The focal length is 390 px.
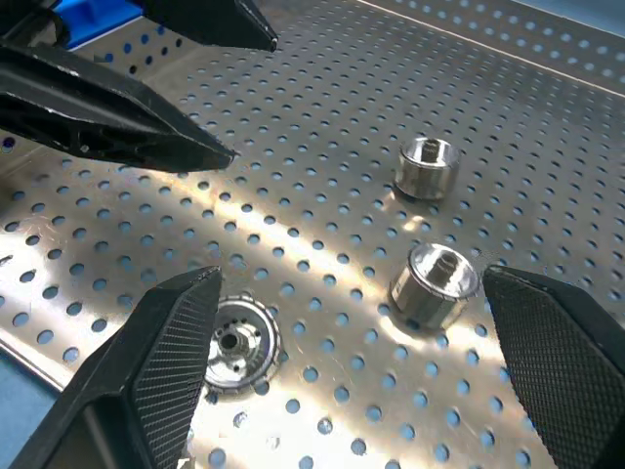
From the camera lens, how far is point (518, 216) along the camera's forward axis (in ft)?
0.815

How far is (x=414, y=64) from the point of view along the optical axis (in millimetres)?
346

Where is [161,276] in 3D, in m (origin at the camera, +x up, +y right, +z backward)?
(-0.022, -0.073, -0.193)

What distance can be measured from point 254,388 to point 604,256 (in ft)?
0.739

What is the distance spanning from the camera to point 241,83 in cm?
29.7

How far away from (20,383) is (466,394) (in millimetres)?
193

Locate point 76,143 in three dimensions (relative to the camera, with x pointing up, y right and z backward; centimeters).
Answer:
(2.6, -6.7, -11.1)

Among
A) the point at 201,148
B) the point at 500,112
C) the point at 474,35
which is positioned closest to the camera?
the point at 201,148

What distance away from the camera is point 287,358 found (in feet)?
0.580

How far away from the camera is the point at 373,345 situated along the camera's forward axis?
0.605 ft

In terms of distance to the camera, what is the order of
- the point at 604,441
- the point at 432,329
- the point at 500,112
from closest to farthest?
the point at 604,441 → the point at 432,329 → the point at 500,112

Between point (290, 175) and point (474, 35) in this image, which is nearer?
point (290, 175)

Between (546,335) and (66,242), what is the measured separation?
8.27 inches

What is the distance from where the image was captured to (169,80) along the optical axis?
28.8cm

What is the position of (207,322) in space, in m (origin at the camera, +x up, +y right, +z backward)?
(-0.022, -0.024, -0.094)

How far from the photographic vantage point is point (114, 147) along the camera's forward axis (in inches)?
4.54

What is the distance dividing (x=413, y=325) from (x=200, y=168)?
129 mm

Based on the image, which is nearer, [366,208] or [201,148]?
[201,148]

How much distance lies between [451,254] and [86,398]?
0.164 m

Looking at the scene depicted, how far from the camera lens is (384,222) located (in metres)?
0.232

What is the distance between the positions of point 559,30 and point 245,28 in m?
0.331

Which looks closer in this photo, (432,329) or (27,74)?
(27,74)

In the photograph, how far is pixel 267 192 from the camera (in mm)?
236
